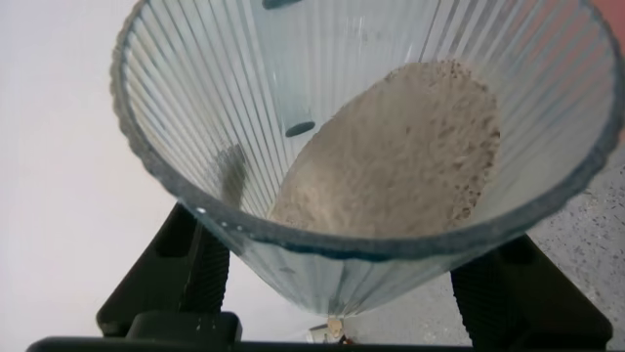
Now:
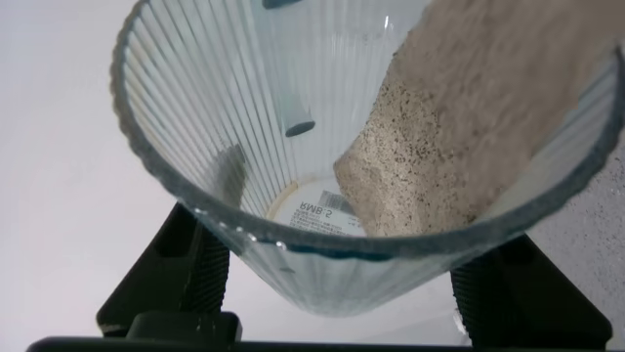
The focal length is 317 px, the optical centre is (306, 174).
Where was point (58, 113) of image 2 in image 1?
out of view
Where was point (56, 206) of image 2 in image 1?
out of view
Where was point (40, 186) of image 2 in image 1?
out of view
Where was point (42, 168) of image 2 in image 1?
out of view
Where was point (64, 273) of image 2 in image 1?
out of view
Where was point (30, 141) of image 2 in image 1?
out of view
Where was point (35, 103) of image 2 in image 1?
out of view
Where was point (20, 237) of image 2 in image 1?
out of view
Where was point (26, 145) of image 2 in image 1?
out of view
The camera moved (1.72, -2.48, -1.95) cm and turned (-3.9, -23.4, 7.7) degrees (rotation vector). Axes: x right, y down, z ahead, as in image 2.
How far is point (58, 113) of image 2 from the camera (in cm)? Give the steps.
Match in image 1: out of view, so can't triangulate
Depth ≈ 38.5 cm
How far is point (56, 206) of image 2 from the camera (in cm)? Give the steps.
Match in image 1: out of view, so can't triangulate
Depth ≈ 46.0 cm
